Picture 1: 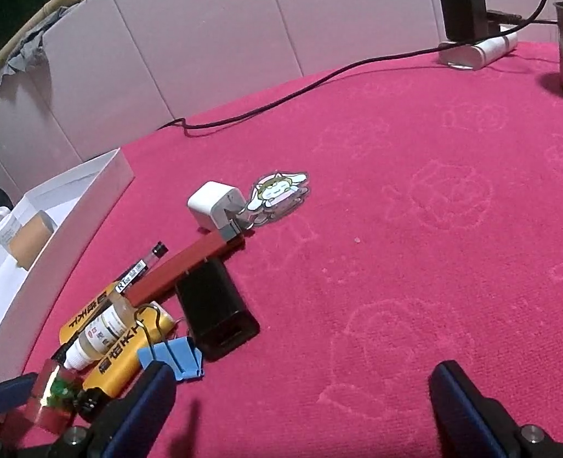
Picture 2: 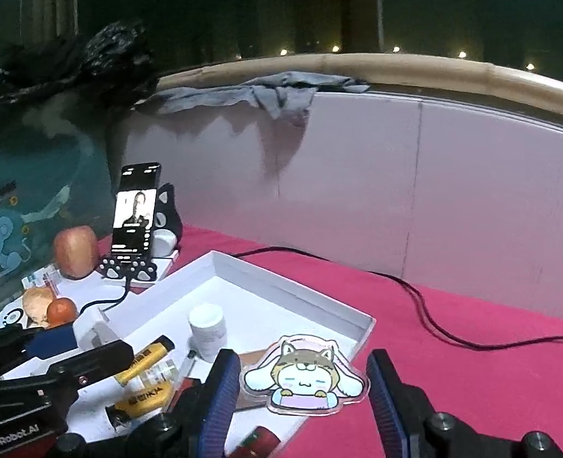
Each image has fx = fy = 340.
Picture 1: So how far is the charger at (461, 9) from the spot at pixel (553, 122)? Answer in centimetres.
My estimate is 16 centimetres.
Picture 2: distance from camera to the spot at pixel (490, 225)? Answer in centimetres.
Close to 36 centimetres.
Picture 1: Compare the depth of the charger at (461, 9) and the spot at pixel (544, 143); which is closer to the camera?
The spot at pixel (544, 143), it seems.
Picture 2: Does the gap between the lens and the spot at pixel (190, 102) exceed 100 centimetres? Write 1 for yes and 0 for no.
0
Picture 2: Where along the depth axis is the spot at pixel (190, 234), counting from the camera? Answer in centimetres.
59 centimetres or so.
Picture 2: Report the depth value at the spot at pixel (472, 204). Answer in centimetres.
Roughly 36 centimetres from the viewpoint.
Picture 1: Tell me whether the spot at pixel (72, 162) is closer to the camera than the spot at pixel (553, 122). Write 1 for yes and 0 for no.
0
